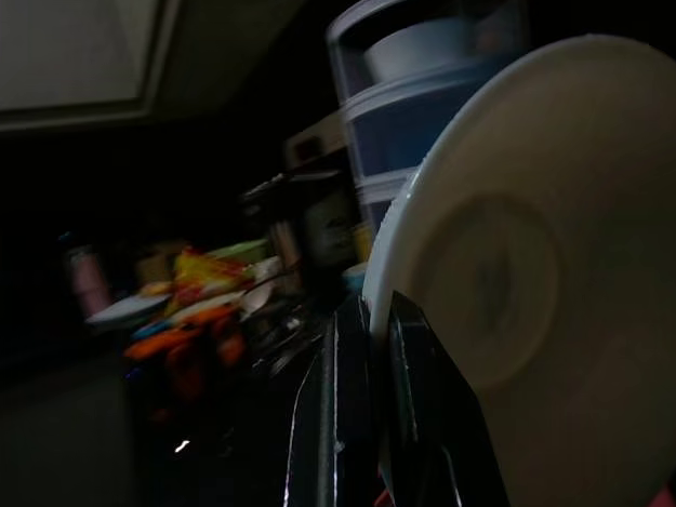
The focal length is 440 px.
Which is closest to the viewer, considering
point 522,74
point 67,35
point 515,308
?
point 522,74

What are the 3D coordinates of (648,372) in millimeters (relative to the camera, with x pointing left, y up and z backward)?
(-113, -43, -159)

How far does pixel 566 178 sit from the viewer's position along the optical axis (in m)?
0.145

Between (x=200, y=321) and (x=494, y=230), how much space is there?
469mm

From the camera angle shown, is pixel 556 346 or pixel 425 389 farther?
pixel 556 346

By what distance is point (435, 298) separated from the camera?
13.8 cm

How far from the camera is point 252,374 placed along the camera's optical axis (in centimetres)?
57.8

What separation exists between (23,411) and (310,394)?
1.154 meters

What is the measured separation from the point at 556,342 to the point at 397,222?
109 mm

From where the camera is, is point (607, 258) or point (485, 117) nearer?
point (485, 117)

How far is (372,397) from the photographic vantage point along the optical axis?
0.074 meters

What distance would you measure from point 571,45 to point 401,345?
7.6cm

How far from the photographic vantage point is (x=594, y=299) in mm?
164

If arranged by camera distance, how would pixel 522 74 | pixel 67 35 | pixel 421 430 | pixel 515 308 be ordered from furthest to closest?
pixel 67 35
pixel 515 308
pixel 522 74
pixel 421 430

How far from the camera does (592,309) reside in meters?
0.164

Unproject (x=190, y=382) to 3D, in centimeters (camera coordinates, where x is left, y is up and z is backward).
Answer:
(17.8, -15.5, -53.0)

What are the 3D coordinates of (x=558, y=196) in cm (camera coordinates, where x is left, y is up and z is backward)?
(-7.6, 2.0, -14.9)

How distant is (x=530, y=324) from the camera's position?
0.525 ft

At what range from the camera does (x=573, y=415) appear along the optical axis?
15.4cm

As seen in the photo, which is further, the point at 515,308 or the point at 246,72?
the point at 246,72

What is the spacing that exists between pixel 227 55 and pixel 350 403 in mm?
901

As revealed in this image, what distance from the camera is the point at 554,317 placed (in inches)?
6.41
